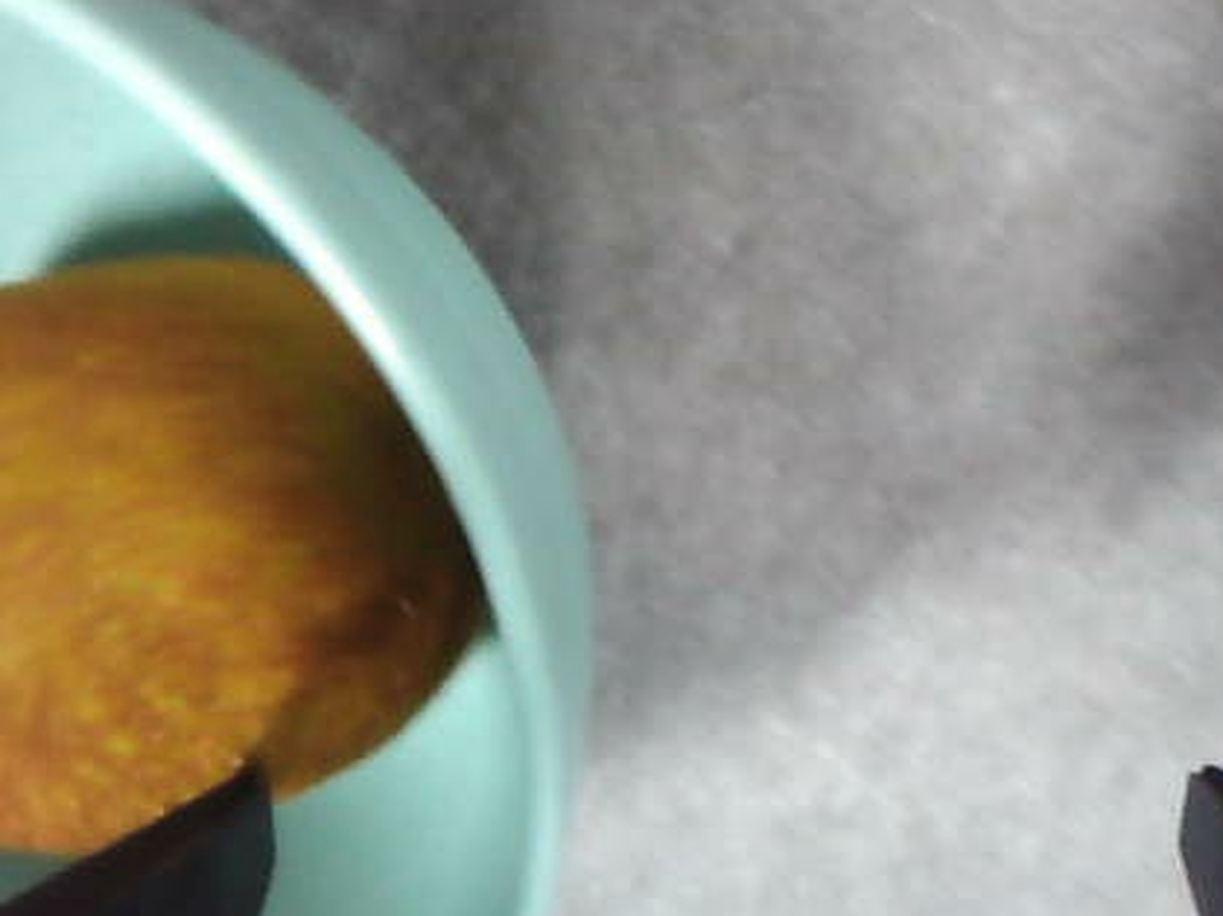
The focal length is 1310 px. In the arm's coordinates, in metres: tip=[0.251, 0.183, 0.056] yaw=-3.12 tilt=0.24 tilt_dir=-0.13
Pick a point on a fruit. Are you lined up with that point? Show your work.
Fruit: at (121, 544)
Spot straight below the gripper: (801, 652)
Gap right in the image ≈ -0.051 m
Gap up in the image ≈ 0.027 m
Image right, in the arm's axes = (cos(yaw), sin(yaw)) = (cos(-3.12), sin(-3.12)) = (-1.000, -0.022)
Image up, in the arm's axes = (-sin(yaw), cos(yaw)) = (0.022, -1.000)
Move = gap right × image right + gap up × image up = -0.051 × (-1.000, -0.022) + 0.027 × (0.022, -1.000) = (0.052, -0.026) m
Target = tip + move = (0.251, 0.183) + (0.052, -0.026) = (0.303, 0.157) m
Distance to move = √(0.052² + (-0.026)²) = 0.058 m
Lined up (within 0.02 m)? 0.058 ≥ 0.02, so no
